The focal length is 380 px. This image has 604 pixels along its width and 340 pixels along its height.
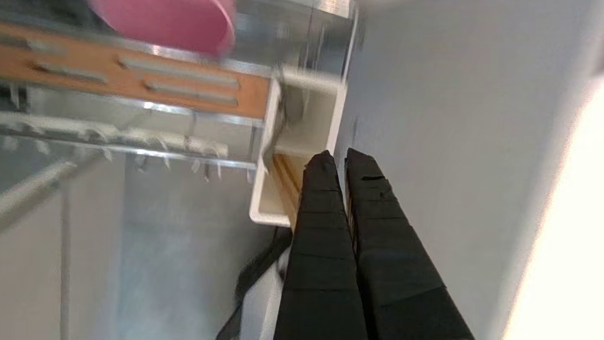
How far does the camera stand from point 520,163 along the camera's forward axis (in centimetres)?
25.8

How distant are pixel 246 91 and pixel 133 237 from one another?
2.257 feet

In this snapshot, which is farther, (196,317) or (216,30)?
(196,317)

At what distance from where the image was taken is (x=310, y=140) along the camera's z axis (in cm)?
42.8

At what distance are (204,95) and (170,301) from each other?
32.09 inches

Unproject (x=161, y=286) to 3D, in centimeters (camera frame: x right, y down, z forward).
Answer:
(-37.5, 31.0, 100.0)

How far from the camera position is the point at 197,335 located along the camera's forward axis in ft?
3.58

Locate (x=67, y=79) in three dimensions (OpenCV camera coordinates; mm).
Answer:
(-225, -87, 366)

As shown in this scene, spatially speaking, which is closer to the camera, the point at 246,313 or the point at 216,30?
the point at 216,30

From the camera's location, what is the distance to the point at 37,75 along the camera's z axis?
360 millimetres

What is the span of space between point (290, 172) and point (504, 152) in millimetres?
219

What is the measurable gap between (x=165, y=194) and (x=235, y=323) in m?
0.34

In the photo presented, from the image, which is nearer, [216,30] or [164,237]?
[216,30]

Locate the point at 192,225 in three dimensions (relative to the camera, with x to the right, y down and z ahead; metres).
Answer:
(-0.276, 0.142, 0.952)

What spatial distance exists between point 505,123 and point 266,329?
2.248 ft

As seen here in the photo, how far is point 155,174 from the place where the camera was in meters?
0.88

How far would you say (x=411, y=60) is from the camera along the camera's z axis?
1.336 ft

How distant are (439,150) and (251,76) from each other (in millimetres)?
203

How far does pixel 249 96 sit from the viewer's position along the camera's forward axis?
0.40m

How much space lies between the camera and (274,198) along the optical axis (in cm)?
42.0

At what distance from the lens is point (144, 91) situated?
37.6cm
